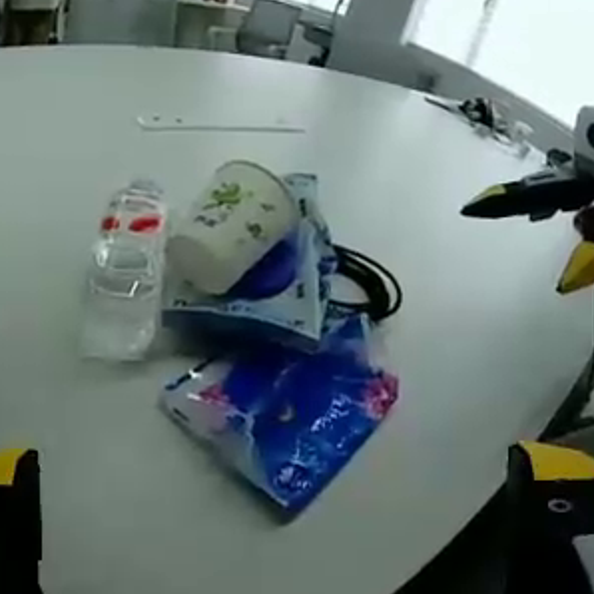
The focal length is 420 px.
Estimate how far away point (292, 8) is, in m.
2.843
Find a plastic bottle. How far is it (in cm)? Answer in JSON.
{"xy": [126, 268], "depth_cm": 25.0}
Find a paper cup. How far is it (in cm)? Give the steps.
Pixel: (242, 214)
Edges: (181, 274), (277, 178)
Size in the image = sqrt((277 - 181)**2 + (274 - 178)**2) = 136 px
Real size ~ 9.7 cm
Distance = focal length * real size / size in the image = 420 * 9.7 / 136 = 30.0 cm
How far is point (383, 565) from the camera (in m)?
0.186
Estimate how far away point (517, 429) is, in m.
0.290
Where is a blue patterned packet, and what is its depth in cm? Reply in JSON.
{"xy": [286, 417], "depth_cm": 24.0}
